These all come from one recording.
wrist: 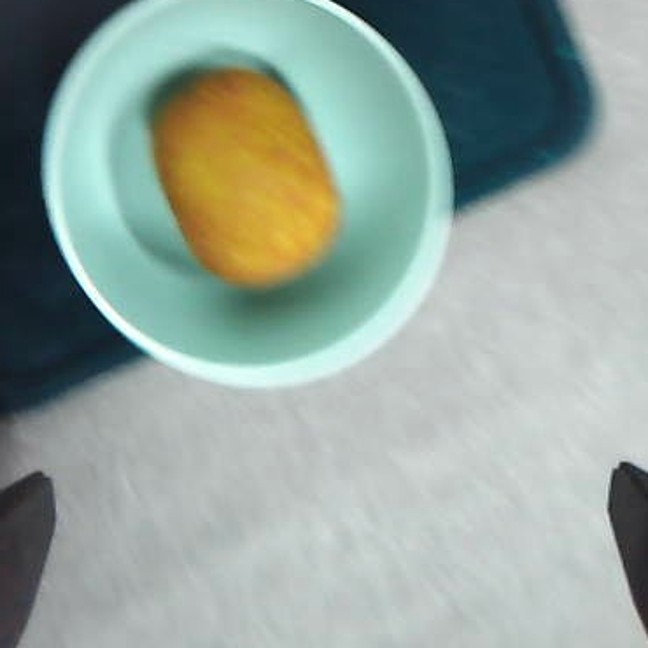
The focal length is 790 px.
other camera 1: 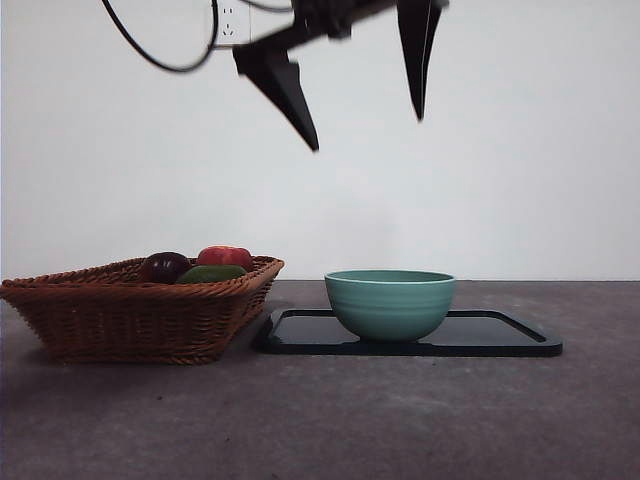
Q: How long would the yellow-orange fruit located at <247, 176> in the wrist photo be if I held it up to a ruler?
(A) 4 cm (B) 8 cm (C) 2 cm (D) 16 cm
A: (B) 8 cm
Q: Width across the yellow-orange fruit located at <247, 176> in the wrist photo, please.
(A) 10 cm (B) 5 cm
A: (B) 5 cm
